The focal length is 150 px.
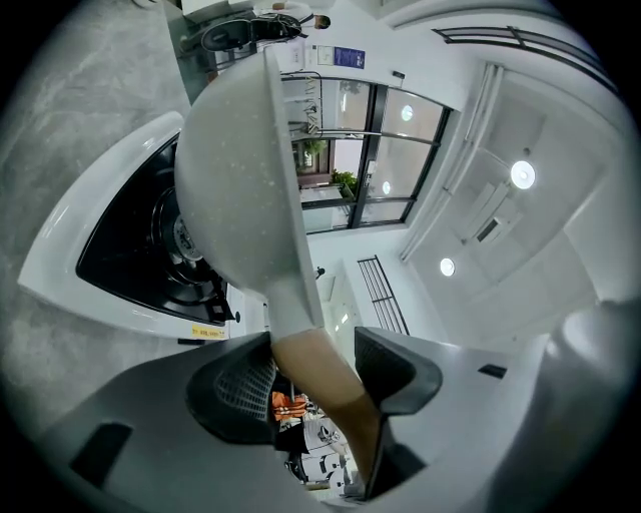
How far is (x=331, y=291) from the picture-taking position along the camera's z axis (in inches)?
238.83

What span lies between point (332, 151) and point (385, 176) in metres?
1.196

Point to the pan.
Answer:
(236, 190)

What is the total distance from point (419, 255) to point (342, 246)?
8.330ft

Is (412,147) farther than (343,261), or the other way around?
(343,261)

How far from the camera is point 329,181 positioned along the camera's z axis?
3.172 metres

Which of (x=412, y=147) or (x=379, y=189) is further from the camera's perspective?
(x=379, y=189)

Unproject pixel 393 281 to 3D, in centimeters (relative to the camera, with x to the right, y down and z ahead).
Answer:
(218.9, 72.8, 405.4)

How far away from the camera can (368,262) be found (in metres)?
4.428

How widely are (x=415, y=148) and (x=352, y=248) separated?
2.777m

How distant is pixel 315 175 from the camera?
303.0 cm

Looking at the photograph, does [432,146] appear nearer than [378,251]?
Yes

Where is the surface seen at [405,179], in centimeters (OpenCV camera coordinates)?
(195.1, -168.8, 286.8)

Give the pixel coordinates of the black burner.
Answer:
(150,244)

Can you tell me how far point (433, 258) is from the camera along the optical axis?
12.066 feet

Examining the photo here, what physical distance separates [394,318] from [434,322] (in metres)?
1.259

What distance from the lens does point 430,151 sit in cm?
231.7

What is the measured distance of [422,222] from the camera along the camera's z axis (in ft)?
11.070

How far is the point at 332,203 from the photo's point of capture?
117.11 inches
